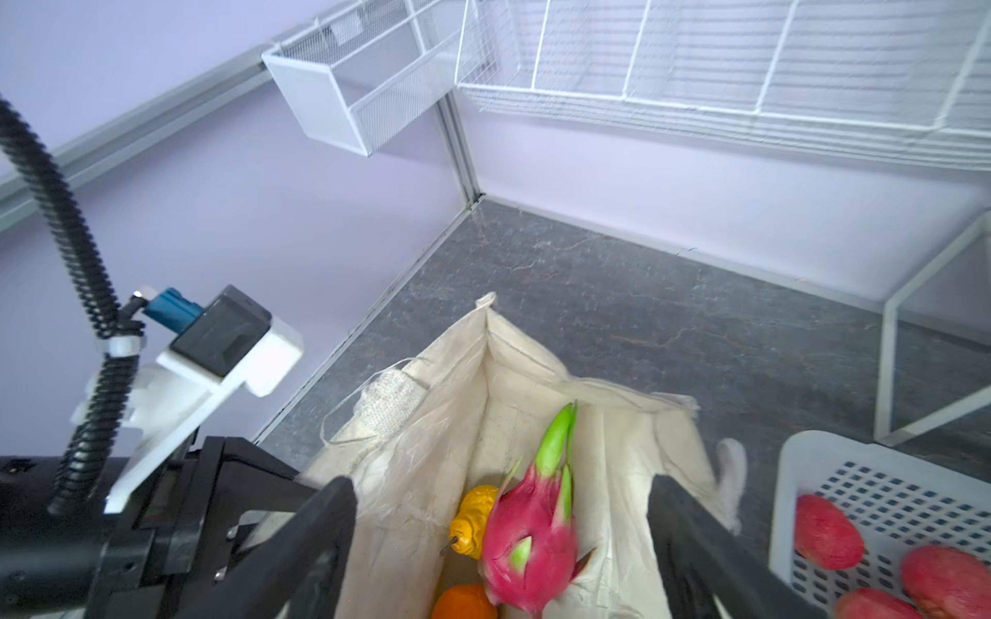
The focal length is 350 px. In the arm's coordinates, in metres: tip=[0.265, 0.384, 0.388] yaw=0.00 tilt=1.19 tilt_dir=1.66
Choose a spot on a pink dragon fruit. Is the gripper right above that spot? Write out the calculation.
Pink dragon fruit: pixel (528, 566)
Going straight down, the gripper lands at: (569, 580)
Error right in the image ~ -0.032 m
Error up in the image ~ 0.008 m
Image right, in the arm's axes = (cos(yaw), sin(yaw)) = (cos(0.00), sin(0.00)) = (1.000, 0.000)
Image up, in the arm's axes = (-sin(yaw), cos(yaw)) = (0.000, 1.000)
Move = error right * image right + error up * image up = -0.032 * (1.000, 0.000) + 0.008 * (0.000, 1.000) = (-0.032, 0.008) m
New position = tip + move = (0.265, 0.384) + (-0.032, 0.008) = (0.233, 0.392) m
Length of the move = sqrt((-0.032)**2 + 0.008**2) = 0.033 m
Lined up (within 0.02 m)? 0.033 >= 0.02, so no
